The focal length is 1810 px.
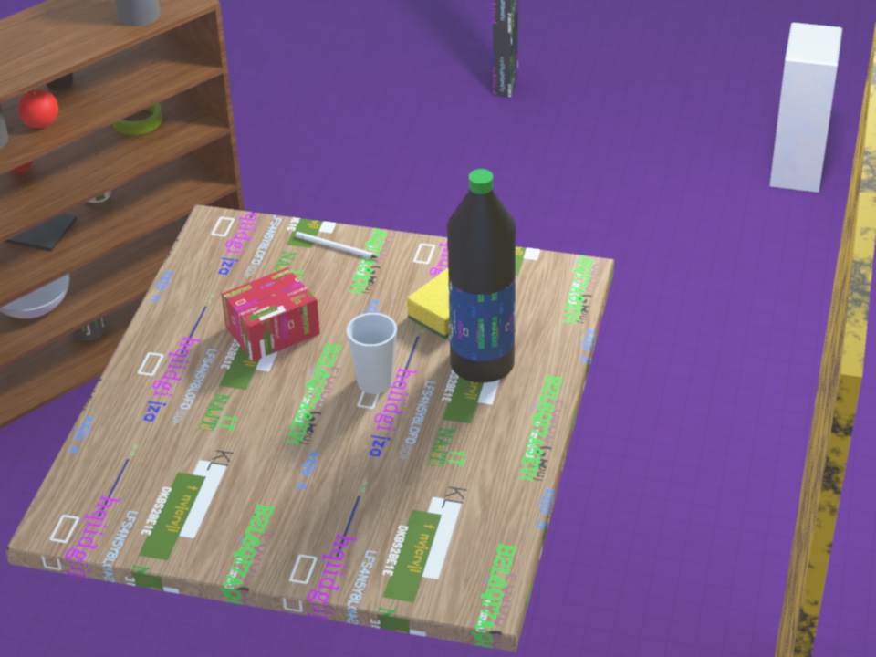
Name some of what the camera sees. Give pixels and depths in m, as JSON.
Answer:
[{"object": "pen", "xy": [336, 245], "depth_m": 2.642}, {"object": "box", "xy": [270, 314], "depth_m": 2.443}]

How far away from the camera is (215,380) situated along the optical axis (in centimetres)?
244.0

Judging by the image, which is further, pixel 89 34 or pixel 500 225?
pixel 89 34

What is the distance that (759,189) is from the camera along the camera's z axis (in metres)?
4.062

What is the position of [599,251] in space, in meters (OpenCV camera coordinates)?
(0.348, -0.166, 3.910)

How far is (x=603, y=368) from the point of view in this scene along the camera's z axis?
11.915ft

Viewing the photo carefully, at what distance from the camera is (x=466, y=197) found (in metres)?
2.271

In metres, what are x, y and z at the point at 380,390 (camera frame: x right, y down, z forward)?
(-0.076, 0.082, 2.411)

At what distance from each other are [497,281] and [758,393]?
1.382 metres

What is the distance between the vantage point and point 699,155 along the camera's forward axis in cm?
416.3

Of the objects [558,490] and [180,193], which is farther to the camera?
[180,193]

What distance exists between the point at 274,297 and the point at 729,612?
113.7cm

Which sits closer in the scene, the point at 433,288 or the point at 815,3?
the point at 433,288

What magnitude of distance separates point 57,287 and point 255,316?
126.8 centimetres

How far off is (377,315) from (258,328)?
168 millimetres

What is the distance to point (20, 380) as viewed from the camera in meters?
3.628

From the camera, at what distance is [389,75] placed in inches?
174.82

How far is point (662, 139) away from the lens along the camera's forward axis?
4.215 metres
